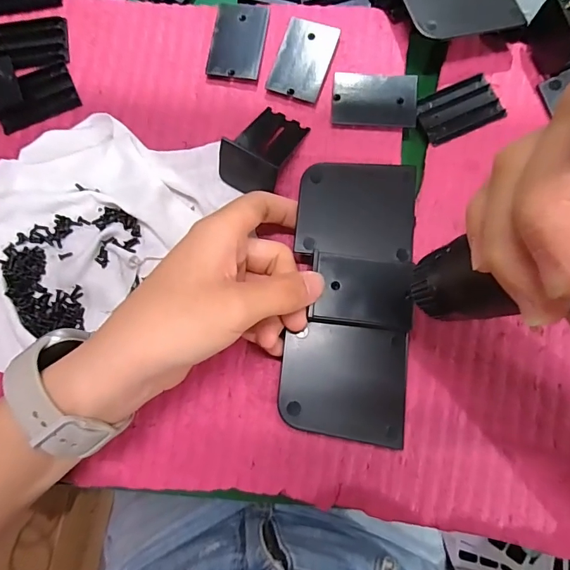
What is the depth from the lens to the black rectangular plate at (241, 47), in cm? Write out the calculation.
Opposite edges: (244, 5), (231, 79)
Actual span across the view ≈ 5.2 cm
Span in the image = sqrt((244 - 231)^2 + (79 - 5)^2) = 75 px
Focal length ≈ 430 px
Depth = focal length * actual span / span in the image = 430 * 5.2 / 75 = 29.8 cm
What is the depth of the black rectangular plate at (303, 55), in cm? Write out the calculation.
Opposite edges: (316, 22), (290, 97)
Actual span across the view ≈ 5.3 cm
Span in the image = sqrt((316 - 290)^2 + (97 - 22)^2) = 79 px
Depth = focal length * actual span / span in the image = 430 * 5.3 / 79 = 28.8 cm
